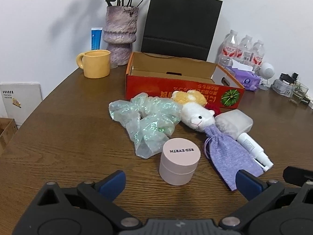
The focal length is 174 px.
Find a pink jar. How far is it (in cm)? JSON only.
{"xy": [179, 164], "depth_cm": 22.9}
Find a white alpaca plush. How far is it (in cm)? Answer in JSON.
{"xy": [198, 115], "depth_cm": 34.8}
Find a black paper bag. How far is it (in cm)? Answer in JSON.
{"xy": [180, 22], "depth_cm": 53.9}
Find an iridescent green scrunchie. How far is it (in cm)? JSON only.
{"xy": [148, 119], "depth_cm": 30.1}
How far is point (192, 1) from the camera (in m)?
0.49
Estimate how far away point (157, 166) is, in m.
0.28
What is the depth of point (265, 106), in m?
0.61
